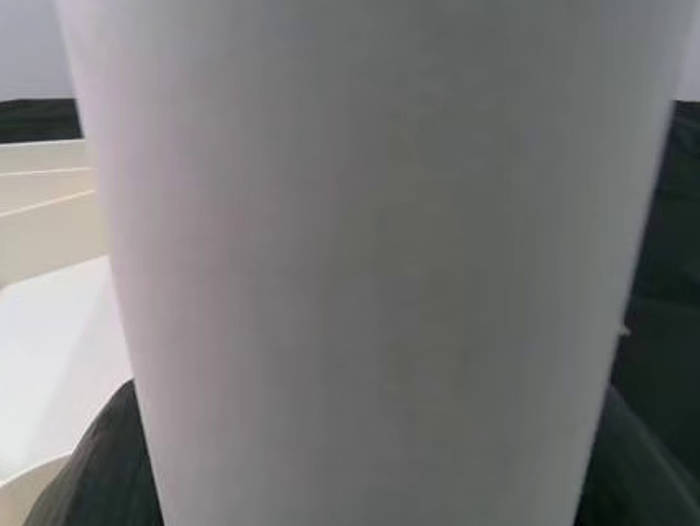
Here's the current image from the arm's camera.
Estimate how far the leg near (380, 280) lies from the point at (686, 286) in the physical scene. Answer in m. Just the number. 0.32
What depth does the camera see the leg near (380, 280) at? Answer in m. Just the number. 0.05
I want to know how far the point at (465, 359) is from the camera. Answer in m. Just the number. 0.05
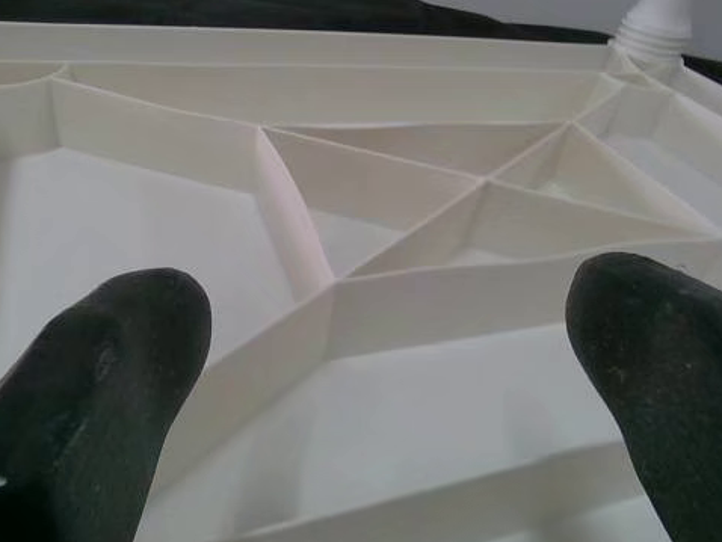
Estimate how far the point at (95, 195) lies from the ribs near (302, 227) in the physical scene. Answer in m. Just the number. 0.09
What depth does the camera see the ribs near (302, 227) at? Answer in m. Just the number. 0.21
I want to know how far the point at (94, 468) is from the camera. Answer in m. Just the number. 0.06
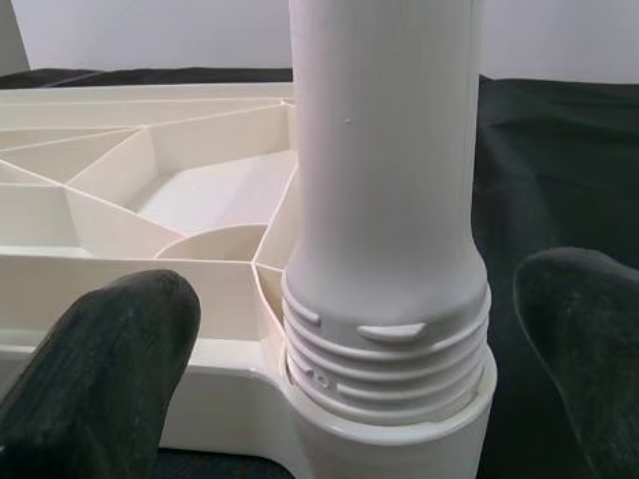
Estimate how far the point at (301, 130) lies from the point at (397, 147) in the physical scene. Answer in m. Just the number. 0.02
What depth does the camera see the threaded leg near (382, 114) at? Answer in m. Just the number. 0.09
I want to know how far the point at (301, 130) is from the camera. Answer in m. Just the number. 0.10
